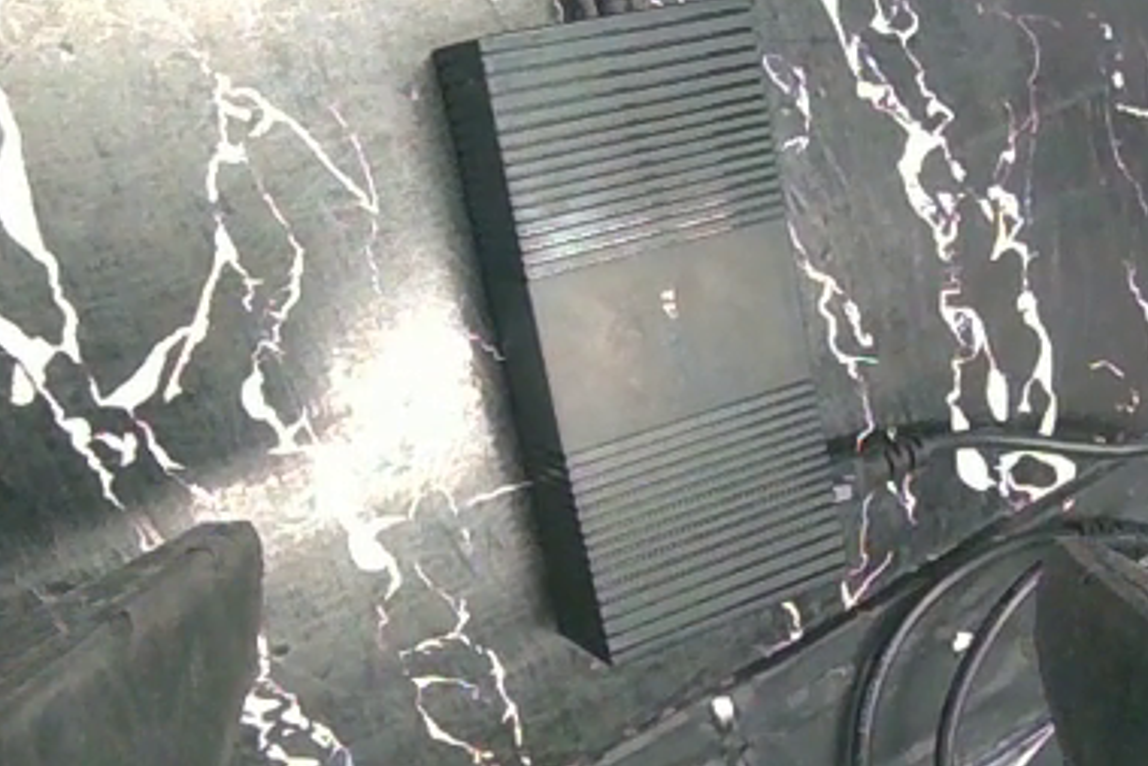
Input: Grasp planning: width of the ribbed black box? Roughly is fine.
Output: 7 centimeters
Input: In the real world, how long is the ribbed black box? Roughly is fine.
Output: 14 centimeters
